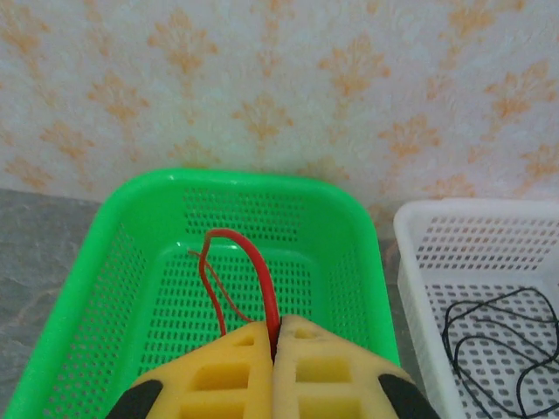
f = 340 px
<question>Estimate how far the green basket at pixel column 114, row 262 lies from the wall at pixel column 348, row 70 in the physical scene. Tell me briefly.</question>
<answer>Around 27.1 centimetres.</answer>
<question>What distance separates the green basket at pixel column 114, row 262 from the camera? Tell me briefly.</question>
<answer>Around 32.0 centimetres.</answer>
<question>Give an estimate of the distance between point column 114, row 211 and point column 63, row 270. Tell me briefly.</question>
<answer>Close to 12.4 centimetres.</answer>
